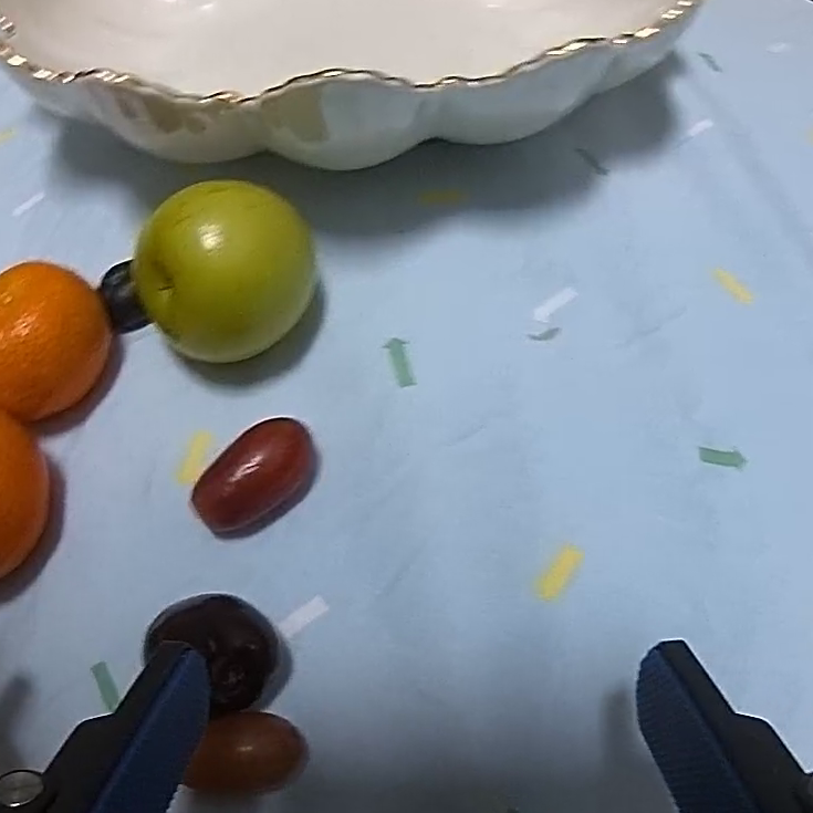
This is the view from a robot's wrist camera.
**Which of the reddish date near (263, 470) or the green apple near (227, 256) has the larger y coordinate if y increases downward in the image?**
the reddish date

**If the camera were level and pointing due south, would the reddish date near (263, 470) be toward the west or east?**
east

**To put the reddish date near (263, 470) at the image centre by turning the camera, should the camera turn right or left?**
left

